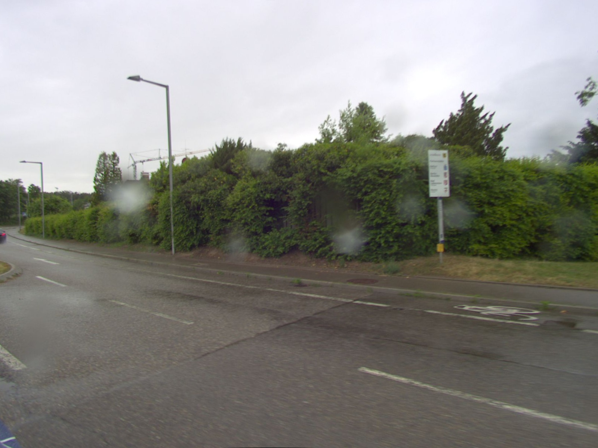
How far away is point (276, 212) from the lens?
15.0m

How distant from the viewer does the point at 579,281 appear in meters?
7.88

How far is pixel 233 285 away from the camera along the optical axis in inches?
595

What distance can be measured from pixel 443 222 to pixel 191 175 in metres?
12.6

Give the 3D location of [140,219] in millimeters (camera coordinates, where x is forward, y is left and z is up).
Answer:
(20658, 9058, 234)

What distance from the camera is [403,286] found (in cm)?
1083

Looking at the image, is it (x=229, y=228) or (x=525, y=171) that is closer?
(x=525, y=171)

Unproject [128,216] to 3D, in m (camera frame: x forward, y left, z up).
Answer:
(21.53, 10.15, 0.43)

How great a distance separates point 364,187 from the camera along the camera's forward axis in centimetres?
1103

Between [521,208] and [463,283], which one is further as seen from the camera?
[521,208]

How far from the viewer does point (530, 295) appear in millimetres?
7023

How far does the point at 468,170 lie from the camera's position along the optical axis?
11198 mm

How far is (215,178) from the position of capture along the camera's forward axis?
1607 centimetres

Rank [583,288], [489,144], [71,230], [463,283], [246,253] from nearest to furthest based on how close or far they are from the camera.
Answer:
[583,288] → [463,283] → [246,253] → [489,144] → [71,230]

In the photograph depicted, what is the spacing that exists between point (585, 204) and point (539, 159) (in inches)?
105

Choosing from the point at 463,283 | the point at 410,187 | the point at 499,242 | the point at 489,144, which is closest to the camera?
the point at 463,283

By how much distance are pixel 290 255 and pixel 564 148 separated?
25.1m

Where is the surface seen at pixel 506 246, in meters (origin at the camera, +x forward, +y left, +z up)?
(11.84, -6.28, -0.67)

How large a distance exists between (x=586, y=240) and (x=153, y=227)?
19.2 m

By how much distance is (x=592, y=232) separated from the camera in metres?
13.7

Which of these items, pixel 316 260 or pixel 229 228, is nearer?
pixel 316 260

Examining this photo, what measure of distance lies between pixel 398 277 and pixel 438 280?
100 centimetres

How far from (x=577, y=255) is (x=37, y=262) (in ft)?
77.6
